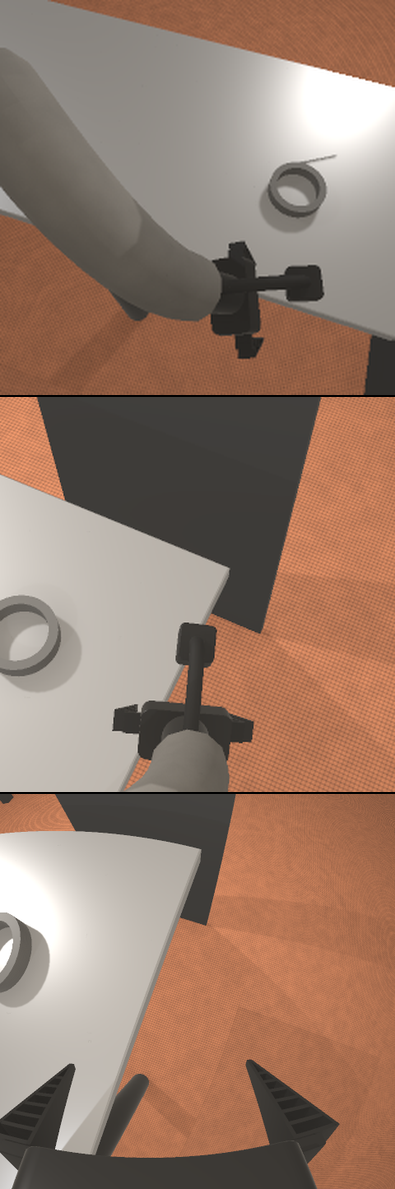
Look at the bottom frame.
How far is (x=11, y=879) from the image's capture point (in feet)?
0.764

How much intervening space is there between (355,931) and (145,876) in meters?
1.537

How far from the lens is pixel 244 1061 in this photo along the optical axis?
1122mm

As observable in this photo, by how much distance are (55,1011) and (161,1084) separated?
965mm

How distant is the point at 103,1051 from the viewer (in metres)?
0.215

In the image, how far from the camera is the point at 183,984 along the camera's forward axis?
1.149m

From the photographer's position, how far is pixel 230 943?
119.5 cm

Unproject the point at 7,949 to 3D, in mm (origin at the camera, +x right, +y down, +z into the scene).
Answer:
(-234, -54, 220)

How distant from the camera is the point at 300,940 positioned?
1.230m

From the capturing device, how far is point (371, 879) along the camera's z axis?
1.363m

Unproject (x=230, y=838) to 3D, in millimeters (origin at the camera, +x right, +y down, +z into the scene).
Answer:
(254, -984, 1297)

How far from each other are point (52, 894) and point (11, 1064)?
217 mm

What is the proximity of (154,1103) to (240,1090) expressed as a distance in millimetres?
435

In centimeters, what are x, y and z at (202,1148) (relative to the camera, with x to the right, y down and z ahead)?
(6.0, 82.2, 104.6)

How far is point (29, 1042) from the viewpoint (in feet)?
0.686

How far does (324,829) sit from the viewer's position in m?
1.394
